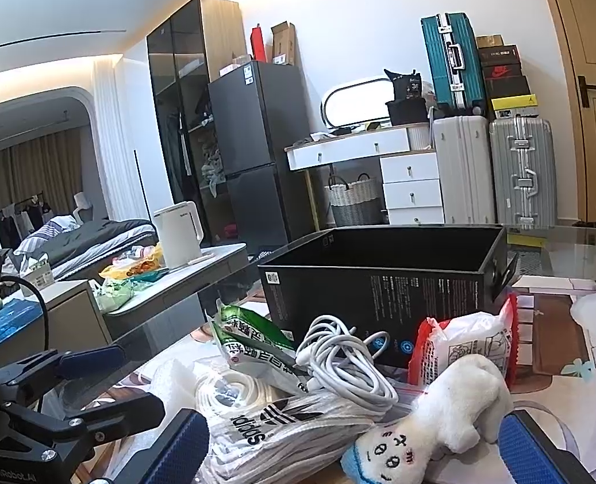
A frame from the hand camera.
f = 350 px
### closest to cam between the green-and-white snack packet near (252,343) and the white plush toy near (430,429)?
the white plush toy

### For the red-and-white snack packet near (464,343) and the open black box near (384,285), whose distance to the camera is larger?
the open black box

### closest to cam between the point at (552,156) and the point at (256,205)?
the point at (552,156)

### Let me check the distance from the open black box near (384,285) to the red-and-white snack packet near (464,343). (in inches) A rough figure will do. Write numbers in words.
three inches

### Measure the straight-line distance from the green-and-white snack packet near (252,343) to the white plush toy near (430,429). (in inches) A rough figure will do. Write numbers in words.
five inches

